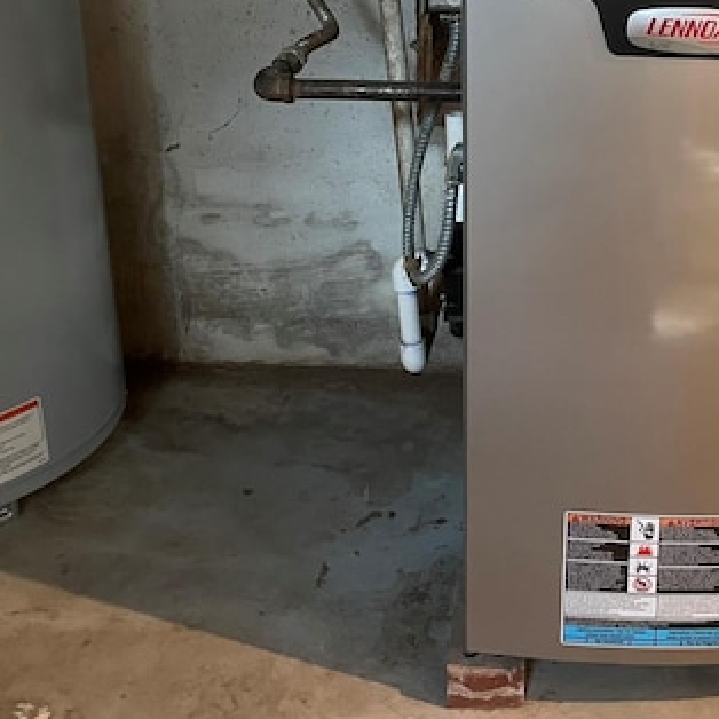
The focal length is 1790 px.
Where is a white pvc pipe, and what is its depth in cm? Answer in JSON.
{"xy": [408, 321], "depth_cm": 243.4}
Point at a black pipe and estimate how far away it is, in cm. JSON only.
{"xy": [344, 88], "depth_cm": 240.4}
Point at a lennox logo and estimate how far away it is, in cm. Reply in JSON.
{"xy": [694, 30], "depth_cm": 188.3}
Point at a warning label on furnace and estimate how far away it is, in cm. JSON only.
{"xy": [660, 580], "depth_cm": 210.1}
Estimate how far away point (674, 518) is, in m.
2.079
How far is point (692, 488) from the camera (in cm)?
206.9
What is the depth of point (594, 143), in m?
1.931
